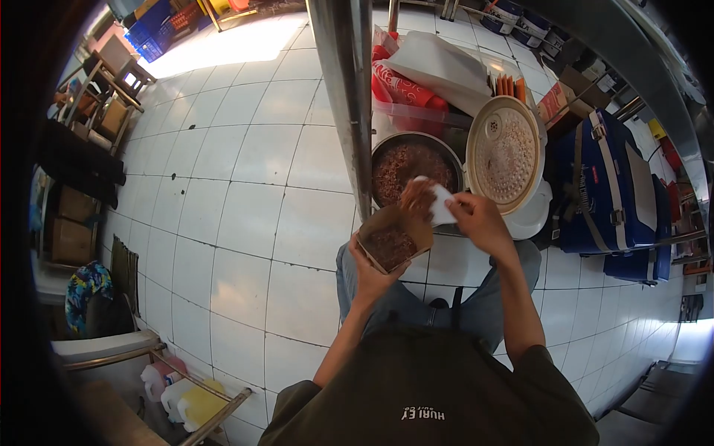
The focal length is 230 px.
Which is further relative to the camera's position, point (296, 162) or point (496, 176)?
point (296, 162)

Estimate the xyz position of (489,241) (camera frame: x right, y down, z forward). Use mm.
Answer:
(163, 31, 320)

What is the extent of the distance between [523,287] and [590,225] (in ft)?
1.88

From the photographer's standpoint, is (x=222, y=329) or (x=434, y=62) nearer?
(x=434, y=62)

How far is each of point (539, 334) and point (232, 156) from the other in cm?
126.1

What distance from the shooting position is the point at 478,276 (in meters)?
0.87

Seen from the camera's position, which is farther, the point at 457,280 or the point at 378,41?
the point at 457,280

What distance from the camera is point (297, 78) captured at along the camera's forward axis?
100.2 cm

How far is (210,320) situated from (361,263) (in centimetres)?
88.0

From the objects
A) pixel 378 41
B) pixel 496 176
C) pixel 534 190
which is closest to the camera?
pixel 534 190

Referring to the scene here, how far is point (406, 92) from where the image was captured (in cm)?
46.0

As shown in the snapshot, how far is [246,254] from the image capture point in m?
0.82

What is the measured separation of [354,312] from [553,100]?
1122 mm

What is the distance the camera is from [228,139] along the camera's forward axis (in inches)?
35.78

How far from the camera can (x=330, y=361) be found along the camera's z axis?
39.1 centimetres

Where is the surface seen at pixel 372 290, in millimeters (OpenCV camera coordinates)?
(-19, 138, 439)

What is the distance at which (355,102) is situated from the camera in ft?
0.48

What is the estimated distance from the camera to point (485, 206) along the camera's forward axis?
0.33 metres

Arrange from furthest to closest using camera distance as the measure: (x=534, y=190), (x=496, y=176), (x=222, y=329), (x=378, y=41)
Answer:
1. (x=222, y=329)
2. (x=378, y=41)
3. (x=496, y=176)
4. (x=534, y=190)

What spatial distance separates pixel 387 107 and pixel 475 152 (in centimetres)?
24.1

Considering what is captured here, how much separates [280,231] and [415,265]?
540mm

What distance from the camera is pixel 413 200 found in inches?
14.39

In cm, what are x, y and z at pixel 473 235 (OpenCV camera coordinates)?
(14.3, 2.3, 34.0)
